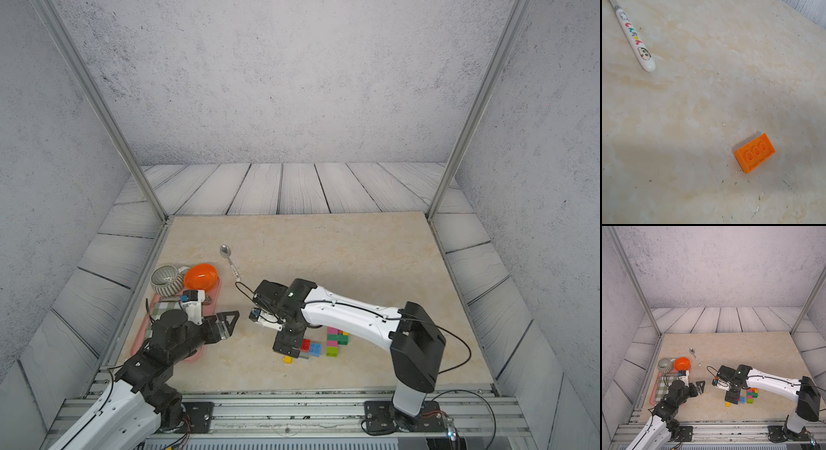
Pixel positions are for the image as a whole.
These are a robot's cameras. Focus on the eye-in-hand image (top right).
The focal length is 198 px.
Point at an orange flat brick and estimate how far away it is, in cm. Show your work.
Position in the image: (755, 154)
Edges: (748, 142), (761, 163)
Span in the image = sqrt((761 - 748)^2 + (163 - 142)^2) = 25 px
True span: about 3.3 cm
Depth = focal length * true span / span in the image = 198 * 3.3 / 25 = 26.1 cm
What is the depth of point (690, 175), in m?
0.221
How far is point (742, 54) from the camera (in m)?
0.359
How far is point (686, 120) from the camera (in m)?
0.244
